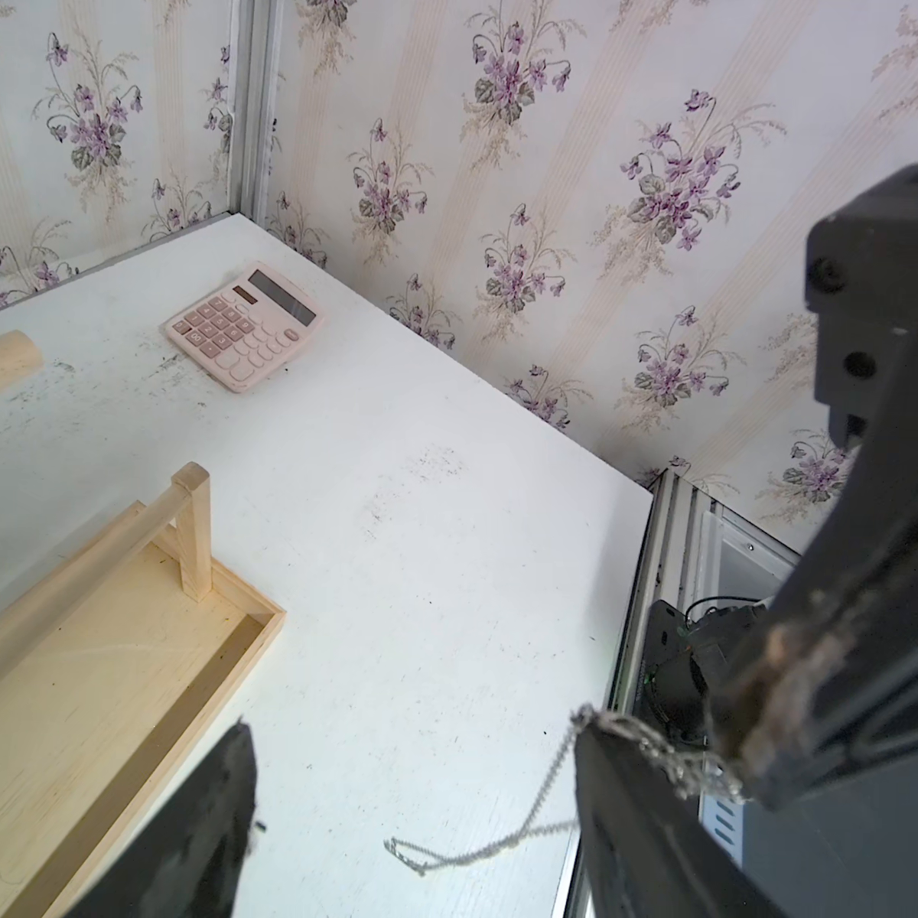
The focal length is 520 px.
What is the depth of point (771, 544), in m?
0.706
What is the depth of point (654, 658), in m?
0.528
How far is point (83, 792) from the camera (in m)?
0.329
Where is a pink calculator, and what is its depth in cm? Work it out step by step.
Location: (252, 323)
Edge pixels: (197, 362), (299, 290)
Size in pixels = √((299 - 197)² + (362 - 290)²) = 125 px
Real size ≈ 14.8 cm
Depth = focal length · real size / size in pixels = 520 · 14.8 / 125 = 61.6 cm
